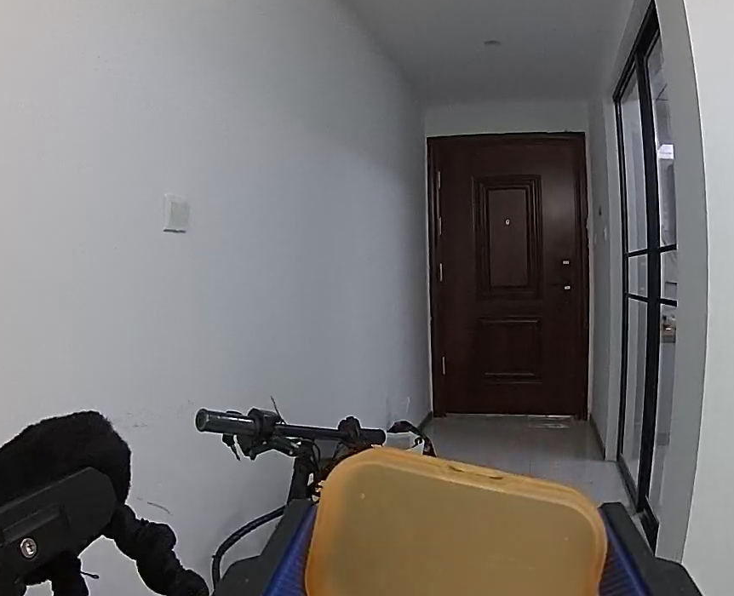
the surface at x=628, y=100 vs the orange plastic lid at x=455, y=558 depth delta (feet) = 8
